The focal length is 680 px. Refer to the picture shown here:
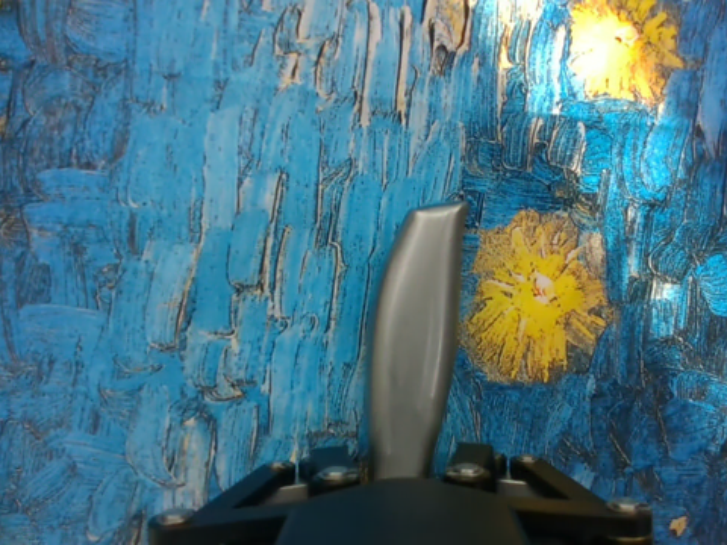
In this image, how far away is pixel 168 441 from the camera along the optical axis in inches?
10.59

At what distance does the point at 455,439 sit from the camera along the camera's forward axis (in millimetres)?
267

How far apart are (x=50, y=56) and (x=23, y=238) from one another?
6.8 cm

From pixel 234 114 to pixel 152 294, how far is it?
75mm

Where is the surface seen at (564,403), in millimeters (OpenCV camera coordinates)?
(79, 52, 266)

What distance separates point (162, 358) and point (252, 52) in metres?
0.121

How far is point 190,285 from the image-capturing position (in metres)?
0.266

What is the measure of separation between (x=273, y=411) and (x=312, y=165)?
96 millimetres

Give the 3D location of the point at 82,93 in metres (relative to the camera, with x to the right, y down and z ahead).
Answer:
(-0.104, -0.067, 0.264)

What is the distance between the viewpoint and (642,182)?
0.261 metres

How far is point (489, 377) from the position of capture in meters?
0.266

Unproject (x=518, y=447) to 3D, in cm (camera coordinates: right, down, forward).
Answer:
(6.1, 6.9, 26.7)

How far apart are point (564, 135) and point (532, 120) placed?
0.045ft

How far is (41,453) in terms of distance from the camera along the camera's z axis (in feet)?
0.885

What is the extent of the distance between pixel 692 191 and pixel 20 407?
10.64 inches

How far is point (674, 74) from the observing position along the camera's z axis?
259 mm

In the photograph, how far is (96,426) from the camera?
0.882 feet

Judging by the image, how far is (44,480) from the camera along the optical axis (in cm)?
27.0
